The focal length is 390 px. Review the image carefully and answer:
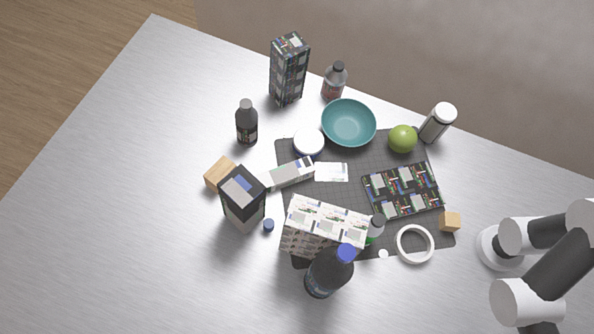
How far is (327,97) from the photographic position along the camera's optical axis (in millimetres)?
1092

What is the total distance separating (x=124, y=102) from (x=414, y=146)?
78.1 centimetres

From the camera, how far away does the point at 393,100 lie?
4.831ft

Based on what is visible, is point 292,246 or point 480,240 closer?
point 292,246

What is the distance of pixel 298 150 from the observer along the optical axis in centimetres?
99.7

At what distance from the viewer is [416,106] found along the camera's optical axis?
1452 mm

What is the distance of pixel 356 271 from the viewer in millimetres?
911

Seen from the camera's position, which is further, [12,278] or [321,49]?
[321,49]

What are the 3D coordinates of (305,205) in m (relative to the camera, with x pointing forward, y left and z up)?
(0.750, -0.017, -0.075)

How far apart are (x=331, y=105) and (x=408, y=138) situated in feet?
0.741

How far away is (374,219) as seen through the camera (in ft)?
2.696

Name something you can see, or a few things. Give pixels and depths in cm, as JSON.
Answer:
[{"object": "card", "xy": [331, 171], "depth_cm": 101.4}, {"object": "box", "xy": [288, 68], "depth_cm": 93.8}, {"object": "book", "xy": [403, 191], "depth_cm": 98.9}]

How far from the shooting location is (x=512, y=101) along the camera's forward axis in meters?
1.260

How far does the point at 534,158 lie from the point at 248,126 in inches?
31.68

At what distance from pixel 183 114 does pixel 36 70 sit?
160.9 cm

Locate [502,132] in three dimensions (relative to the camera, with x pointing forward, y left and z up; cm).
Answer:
(140.1, -74.0, 12.3)

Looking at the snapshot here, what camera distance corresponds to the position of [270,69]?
100.9 centimetres

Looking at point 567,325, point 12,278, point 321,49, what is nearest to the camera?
point 12,278
